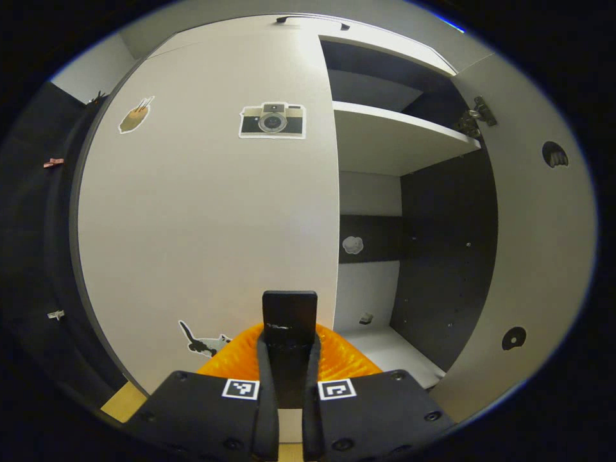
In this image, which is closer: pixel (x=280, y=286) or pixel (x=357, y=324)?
The nearer to the camera, of pixel (x=280, y=286) and pixel (x=357, y=324), is pixel (x=280, y=286).
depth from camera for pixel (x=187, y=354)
Pixel (x=187, y=354) lies at roughly 0.127 m from the camera.
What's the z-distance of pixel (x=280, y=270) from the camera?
Pixel (x=280, y=270) sits 0.136 m from the camera.
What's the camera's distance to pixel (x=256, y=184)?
In camera coordinates, pixel (x=256, y=184) has a depth of 0.132 m.
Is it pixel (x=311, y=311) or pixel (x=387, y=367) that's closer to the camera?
Of pixel (x=311, y=311) and pixel (x=387, y=367), the lower depth value goes to pixel (x=311, y=311).
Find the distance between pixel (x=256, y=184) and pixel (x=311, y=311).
Between pixel (x=256, y=184) and pixel (x=311, y=311), the distance is 0.097 m.
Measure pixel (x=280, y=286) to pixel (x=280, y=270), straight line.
Pixel (x=280, y=286) and pixel (x=280, y=270) are 0.013 m apart.
